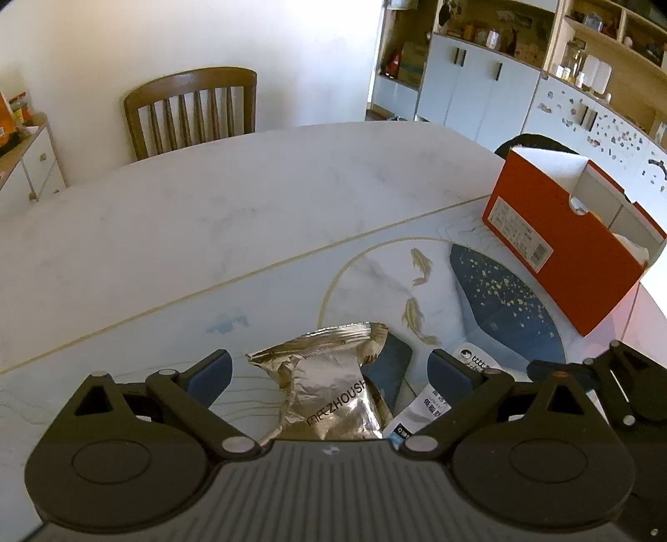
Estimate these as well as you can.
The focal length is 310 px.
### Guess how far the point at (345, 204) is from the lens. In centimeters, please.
~36.2 cm

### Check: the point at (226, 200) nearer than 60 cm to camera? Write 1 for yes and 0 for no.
1

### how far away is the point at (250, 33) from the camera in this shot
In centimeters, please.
~79.8 cm

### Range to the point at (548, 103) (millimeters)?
~1397 mm

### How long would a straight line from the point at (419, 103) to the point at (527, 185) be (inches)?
~101.2 in

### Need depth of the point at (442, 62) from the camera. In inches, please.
~76.6 in

